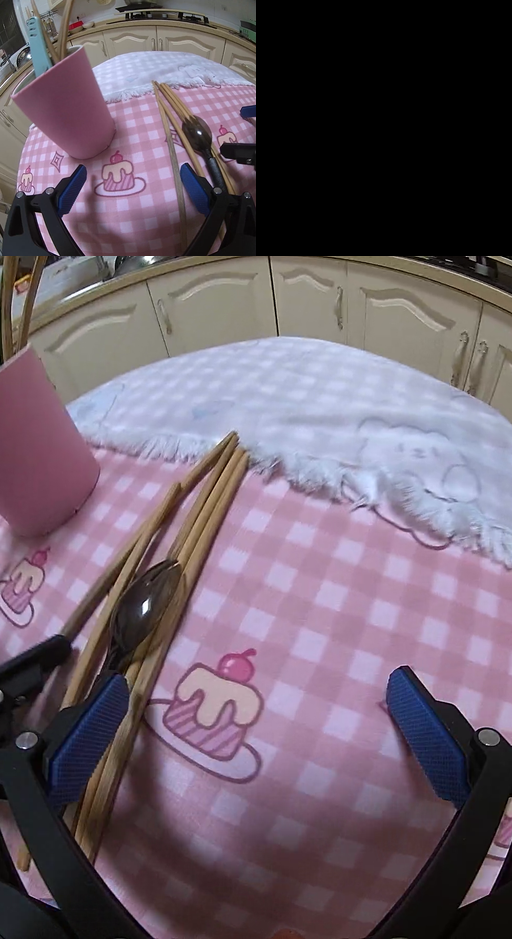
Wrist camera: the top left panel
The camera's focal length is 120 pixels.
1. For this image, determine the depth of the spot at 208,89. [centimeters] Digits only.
18.0
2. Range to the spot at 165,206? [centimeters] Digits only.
9.6
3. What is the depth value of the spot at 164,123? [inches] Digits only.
6.0
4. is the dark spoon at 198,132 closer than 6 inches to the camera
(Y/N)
Y
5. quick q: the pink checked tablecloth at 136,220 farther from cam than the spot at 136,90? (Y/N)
N
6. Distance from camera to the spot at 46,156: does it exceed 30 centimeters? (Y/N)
N
